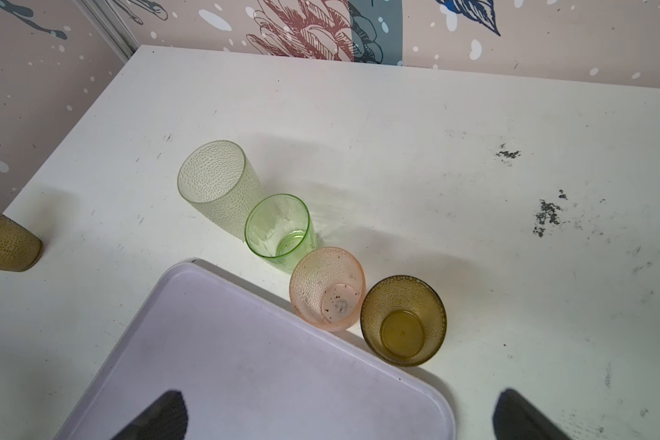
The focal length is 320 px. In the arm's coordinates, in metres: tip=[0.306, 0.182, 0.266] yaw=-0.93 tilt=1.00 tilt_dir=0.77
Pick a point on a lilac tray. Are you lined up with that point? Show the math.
Lilac tray: pixel (318, 429)
Going straight down, the gripper lands at: (388, 413)
Gap right in the picture ≈ -0.071 m
Gap up in the picture ≈ -0.012 m
Picture right, in the arm's axes = (cos(yaw), sin(yaw)) = (cos(-0.93), sin(-0.93)) = (0.598, -0.802)
Picture up, in the arm's axes = (-sin(yaw), cos(yaw)) = (0.802, 0.598)
Move = gap right × picture right + gap up × picture up = -0.071 × (0.598, -0.802) + (-0.012) × (0.802, 0.598) = (-0.052, 0.050) m
New position = tip + move = (0.306, 0.182) + (-0.052, 0.050) = (0.254, 0.232) m
Length of the move = √((-0.052)² + 0.050²) = 0.072 m
Lined up (within 0.02 m)? 0.072 ≥ 0.02, so no
